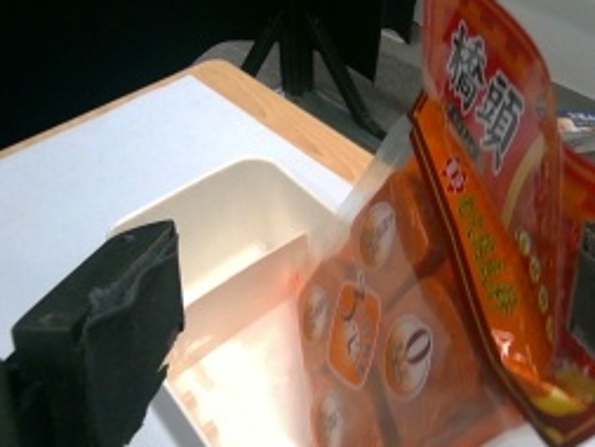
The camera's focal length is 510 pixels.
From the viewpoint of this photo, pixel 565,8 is 143.4 cm away.
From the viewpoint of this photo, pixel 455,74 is 21.2 cm away.
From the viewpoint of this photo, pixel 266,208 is 39.4 cm away.
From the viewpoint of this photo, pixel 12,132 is 126.7 cm away.
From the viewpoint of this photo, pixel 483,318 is 17.9 cm away.
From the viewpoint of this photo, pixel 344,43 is 152.4 cm away.
